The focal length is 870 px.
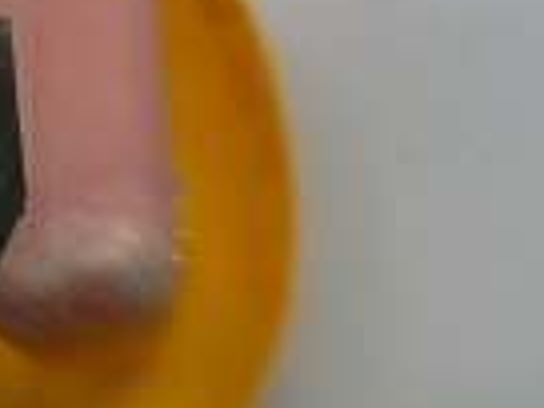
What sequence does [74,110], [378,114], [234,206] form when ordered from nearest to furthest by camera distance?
[74,110] < [234,206] < [378,114]

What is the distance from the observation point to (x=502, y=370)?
19.7 cm

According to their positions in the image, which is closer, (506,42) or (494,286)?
(494,286)

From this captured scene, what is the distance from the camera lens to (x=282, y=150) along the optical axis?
0.495ft

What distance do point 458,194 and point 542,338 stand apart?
0.037 metres

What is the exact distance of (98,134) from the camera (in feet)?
0.420

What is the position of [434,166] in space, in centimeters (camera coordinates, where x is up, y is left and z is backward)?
(1.0, -3.9, -21.1)

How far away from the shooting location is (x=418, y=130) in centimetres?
21.4

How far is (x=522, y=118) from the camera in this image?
21.9 centimetres

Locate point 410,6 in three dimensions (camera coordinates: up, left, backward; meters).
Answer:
(0.053, -0.037, -0.226)

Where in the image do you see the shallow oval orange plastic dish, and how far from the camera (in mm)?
[238, 162], 166 mm

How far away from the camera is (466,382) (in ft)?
0.641

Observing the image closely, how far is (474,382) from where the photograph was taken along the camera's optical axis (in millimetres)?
196

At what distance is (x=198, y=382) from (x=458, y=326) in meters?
0.075

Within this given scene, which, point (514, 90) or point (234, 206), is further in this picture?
point (514, 90)

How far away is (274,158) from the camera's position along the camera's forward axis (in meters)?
0.154

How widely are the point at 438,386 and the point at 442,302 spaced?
19 mm

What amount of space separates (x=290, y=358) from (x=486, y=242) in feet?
0.177
